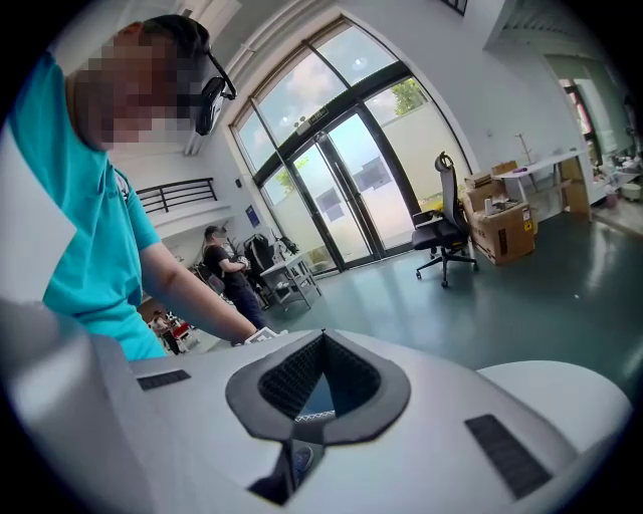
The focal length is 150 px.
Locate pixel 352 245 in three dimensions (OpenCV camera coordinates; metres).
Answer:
(0.613, -0.200, 2.863)

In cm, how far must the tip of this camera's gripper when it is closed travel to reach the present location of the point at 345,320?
171.1

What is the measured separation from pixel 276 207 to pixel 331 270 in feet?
6.287

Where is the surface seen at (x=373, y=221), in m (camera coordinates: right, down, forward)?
(0.912, -0.594, 2.496)

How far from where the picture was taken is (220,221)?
3615mm

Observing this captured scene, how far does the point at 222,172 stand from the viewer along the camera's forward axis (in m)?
3.334

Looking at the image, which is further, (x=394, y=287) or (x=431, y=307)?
(x=394, y=287)

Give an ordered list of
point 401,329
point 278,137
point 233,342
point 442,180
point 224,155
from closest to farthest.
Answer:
1. point 233,342
2. point 401,329
3. point 442,180
4. point 278,137
5. point 224,155

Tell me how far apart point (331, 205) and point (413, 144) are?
1.694m

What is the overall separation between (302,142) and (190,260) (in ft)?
19.034

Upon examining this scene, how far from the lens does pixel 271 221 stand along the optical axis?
3.381 meters

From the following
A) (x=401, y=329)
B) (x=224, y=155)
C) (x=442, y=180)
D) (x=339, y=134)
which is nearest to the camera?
(x=401, y=329)

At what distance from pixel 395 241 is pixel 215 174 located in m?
4.829

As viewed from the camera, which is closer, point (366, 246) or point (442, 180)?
point (442, 180)

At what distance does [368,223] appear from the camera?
253.9cm

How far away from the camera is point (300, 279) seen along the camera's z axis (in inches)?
94.14

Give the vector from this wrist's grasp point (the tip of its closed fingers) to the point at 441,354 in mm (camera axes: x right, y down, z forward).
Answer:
(789, 586, 614)

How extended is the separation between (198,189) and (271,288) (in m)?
3.531

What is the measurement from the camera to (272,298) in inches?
135.03

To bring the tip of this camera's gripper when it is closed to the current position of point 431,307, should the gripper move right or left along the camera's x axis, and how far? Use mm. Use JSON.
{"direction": "right", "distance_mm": 983}

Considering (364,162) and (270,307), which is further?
(270,307)

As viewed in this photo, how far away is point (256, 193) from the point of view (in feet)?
10.698

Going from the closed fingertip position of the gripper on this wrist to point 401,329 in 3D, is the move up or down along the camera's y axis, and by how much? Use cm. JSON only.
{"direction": "down", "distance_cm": 56.8}

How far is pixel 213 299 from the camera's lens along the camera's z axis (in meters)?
0.308

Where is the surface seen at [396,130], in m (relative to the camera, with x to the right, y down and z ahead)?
(1.136, -1.879, 1.741)

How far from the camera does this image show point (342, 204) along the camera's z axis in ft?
8.634

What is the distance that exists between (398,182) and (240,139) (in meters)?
3.906
